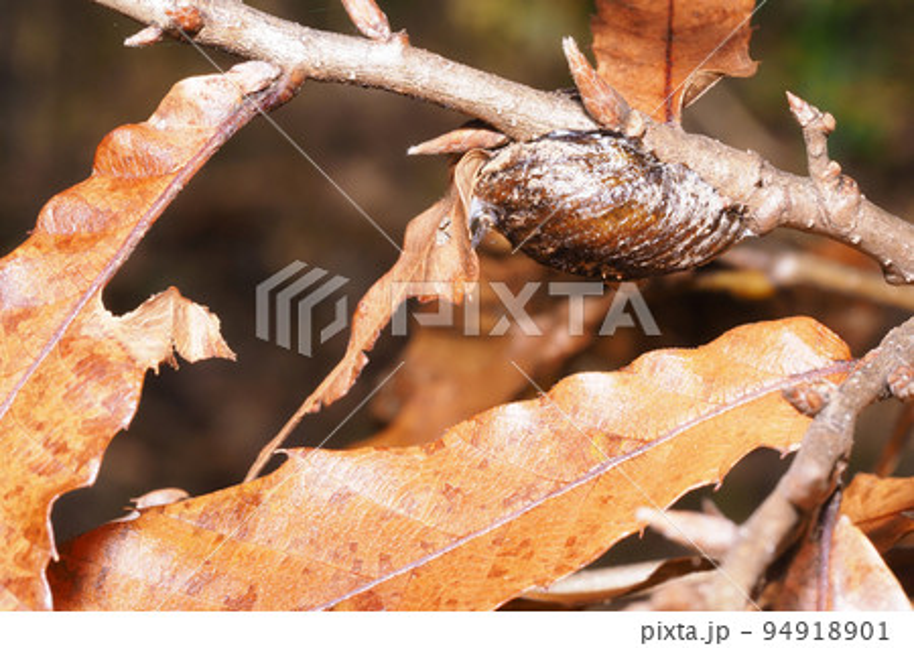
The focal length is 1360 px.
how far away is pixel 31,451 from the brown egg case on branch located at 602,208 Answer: approximately 5.8 cm
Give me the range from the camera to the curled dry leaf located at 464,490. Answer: approximately 13.3 cm
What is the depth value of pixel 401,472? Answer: approximately 13.4 cm
